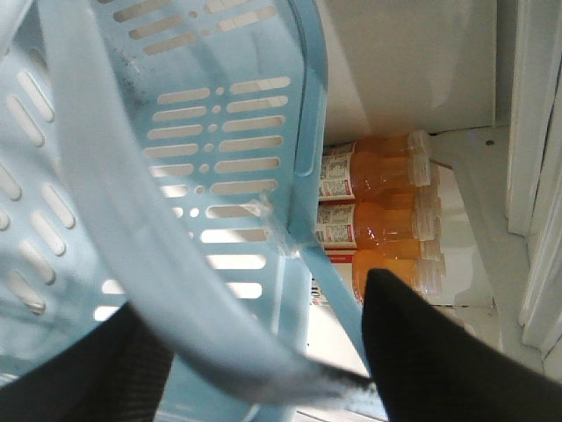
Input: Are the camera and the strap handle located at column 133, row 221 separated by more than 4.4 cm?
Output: Yes
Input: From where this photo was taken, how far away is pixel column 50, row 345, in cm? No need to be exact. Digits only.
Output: 27
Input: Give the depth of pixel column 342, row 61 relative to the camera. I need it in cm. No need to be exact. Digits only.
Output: 51
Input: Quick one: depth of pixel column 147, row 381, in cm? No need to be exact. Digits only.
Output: 9
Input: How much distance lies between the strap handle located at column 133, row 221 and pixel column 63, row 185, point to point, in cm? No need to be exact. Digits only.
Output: 24
